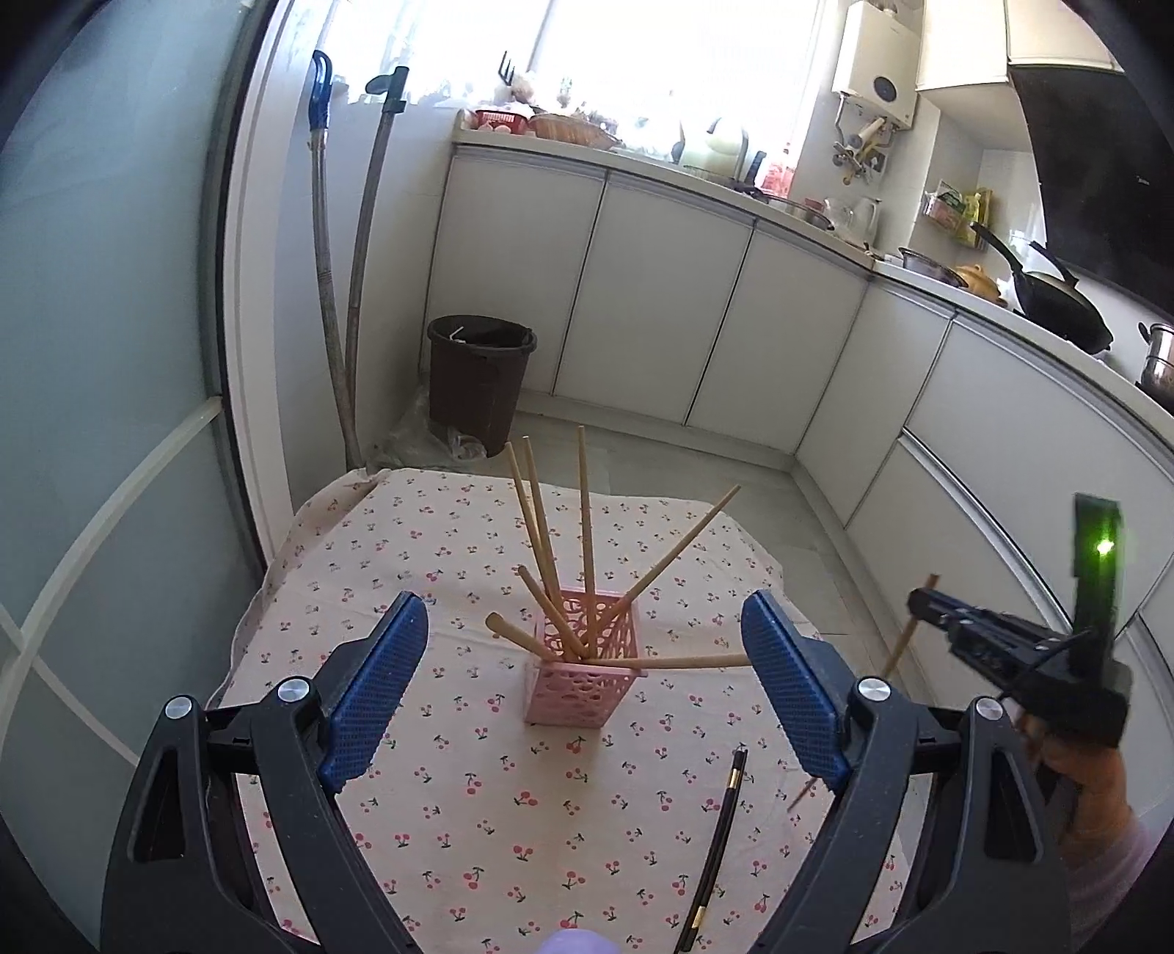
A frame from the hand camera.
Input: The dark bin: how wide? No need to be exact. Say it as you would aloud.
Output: twenty-two centimetres
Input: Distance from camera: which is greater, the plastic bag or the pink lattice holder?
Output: the plastic bag
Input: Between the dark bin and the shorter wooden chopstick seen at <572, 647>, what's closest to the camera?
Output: the shorter wooden chopstick
